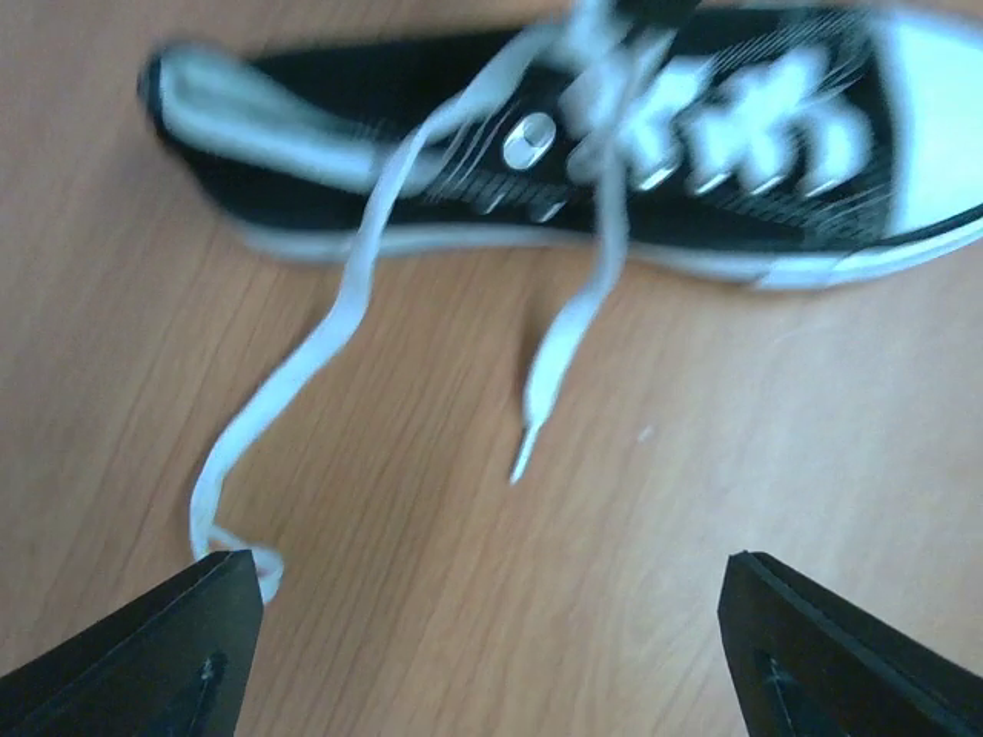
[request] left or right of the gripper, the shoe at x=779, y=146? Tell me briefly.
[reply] The shoe at x=779, y=146 lies to the gripper's right.
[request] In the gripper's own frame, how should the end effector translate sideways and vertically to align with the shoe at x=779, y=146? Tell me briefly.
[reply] Shift 7.5 cm to the right and 5.9 cm up.
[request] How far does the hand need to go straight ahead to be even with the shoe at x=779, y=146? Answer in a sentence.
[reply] Ignoring sideways offset, the shoe at x=779, y=146 is ahead of the fingertips along the tool axis by 9.3 cm.
